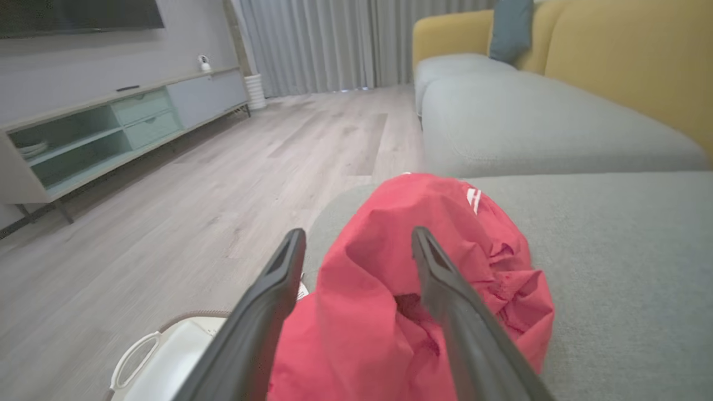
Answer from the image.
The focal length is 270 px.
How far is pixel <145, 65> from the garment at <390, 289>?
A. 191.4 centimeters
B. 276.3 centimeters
B.
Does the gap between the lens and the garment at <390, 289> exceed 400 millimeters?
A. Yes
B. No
B.
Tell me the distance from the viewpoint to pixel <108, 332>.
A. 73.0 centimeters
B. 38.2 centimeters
A.
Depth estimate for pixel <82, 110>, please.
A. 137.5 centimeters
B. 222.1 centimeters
A.
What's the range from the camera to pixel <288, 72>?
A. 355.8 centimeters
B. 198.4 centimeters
A.
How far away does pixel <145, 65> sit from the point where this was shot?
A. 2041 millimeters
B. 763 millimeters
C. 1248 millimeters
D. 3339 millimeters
A.
